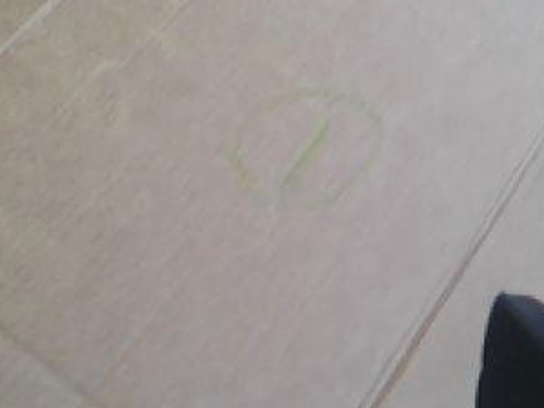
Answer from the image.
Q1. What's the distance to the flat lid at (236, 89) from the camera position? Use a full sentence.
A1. The distance between the lens and the flat lid at (236, 89) is 329 millimetres.

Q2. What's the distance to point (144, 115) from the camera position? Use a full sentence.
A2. The distance between the lens and point (144, 115) is 321 millimetres.

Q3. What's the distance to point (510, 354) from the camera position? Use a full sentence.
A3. The distance between the lens and point (510, 354) is 115 millimetres.

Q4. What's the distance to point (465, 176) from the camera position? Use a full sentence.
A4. The distance between the lens and point (465, 176) is 310 millimetres.

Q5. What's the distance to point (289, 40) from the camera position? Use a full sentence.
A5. The distance between the lens and point (289, 40) is 344 millimetres.

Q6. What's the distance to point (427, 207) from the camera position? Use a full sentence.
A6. The distance between the lens and point (427, 207) is 303 millimetres.

